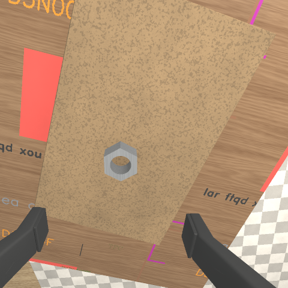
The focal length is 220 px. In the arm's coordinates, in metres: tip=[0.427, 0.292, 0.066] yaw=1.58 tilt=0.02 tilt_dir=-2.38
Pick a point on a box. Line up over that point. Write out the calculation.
Box: pixel (144, 103)
Spot straight below the gripper: (118, 155)
Offset right in the image: about 0.021 m
Offset up in the image: about 0.048 m
Image right, in the arm's axes = (cos(yaw), sin(yaw)) = (cos(1.58), sin(1.58)) = (-0.009, 1.000)
Image up, in the arm's axes = (-sin(yaw), cos(yaw)) = (-1.000, -0.009)
Move = offset right * image right + offset up * image up = 0.021 * (-0.009, 1.000) + 0.048 * (-1.000, -0.009) = (-0.048, 0.021) m
Target = tip + move = (0.427, 0.292) + (-0.048, 0.021) = (0.379, 0.313) m
Length of the move = sqrt((-0.048)^2 + 0.021^2) = 0.052 m
Already lined up (within 0.02 m)? 0.052 >= 0.02, so no
